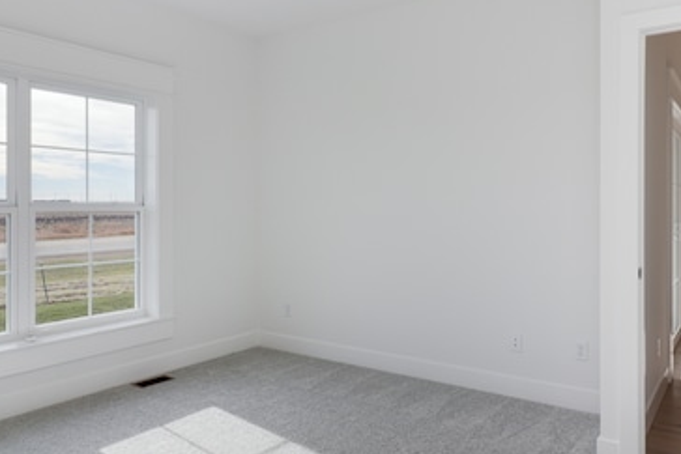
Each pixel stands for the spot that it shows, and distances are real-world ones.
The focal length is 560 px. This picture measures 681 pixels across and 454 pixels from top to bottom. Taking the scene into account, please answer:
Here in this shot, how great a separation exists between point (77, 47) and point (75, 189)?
94 cm

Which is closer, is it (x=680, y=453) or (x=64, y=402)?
(x=680, y=453)

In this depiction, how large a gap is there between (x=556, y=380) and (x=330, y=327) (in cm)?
183

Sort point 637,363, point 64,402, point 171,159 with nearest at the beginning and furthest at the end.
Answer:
point 637,363
point 64,402
point 171,159

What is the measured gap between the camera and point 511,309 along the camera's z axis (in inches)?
151

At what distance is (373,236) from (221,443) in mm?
2034

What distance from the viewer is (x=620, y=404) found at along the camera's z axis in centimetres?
275

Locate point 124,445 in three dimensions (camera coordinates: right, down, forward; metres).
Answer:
(-1.16, 1.17, 2.95)

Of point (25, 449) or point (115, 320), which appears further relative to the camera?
point (115, 320)

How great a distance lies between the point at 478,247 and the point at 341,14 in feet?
7.01

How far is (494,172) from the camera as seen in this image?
3.86 m

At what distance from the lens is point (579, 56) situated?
11.5 feet

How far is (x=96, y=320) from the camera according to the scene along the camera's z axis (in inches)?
154

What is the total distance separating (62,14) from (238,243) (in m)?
2.26

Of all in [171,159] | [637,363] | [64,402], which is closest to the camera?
[637,363]

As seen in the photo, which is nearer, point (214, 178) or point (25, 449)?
point (25, 449)

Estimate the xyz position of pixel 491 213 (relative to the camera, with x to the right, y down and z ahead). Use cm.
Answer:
(103, -9, 388)

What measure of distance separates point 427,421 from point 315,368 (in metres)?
1.27

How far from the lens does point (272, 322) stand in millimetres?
5069

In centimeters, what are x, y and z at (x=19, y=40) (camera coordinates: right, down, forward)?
(-196, -114, 333)

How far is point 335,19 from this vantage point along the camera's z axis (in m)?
4.56

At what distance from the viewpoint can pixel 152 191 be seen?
4.21 metres

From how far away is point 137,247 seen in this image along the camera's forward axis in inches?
165
